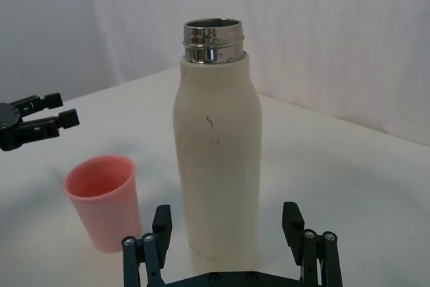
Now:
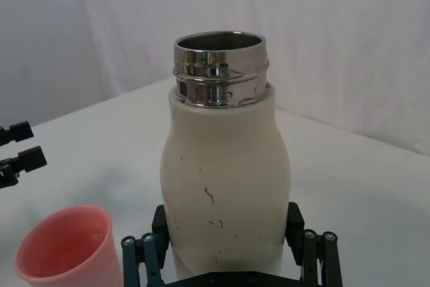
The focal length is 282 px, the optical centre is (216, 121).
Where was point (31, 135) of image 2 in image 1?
[61, 104]
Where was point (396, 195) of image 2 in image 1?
[362, 163]
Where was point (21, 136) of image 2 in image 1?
[53, 104]
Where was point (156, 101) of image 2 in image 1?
[159, 88]
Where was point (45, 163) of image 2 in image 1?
[78, 123]
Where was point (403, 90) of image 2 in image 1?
[372, 78]
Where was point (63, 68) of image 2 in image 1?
[70, 58]
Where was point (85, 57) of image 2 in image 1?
[90, 48]
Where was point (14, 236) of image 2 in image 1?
[44, 189]
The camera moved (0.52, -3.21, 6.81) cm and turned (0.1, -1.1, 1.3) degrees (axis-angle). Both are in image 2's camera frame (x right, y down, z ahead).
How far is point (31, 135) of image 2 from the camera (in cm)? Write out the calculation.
In image 1: (61, 104)
Lens distortion: small
Corrected for the turn = (61, 104) rotated by (-0.1, 1.1, -1.3) degrees = (68, 108)
Disparity in x = 68 - 31 = 37 px
Pixels from centre = 68 - 216 = -148 px
Depth = (focal length * move right - pixels from centre * move ahead) / disparity = (282 * 0.52 - (-148) * 6.81) / 37 = (146.64 - (-1007.88)) / 37 = 1154.52 / 37 = 31.2 cm
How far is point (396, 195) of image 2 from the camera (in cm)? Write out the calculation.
In image 1: (362, 163)
Lens distortion: small
Corrected for the turn = (362, 163) rotated by (-0.1, 1.1, -1.3) degrees = (370, 161)
Disparity in y = 161 - 195 = -34 px
Pixels from centre = 161 - 121 = 40 px
Depth = (focal length * move down - pixels from centre * move ahead) / disparity = (282 * (-3.21) - 40 * 6.81) / (-34) = (-905.22 - 272.4) / (-34) = -1177.62 / (-34) = 34.6 cm
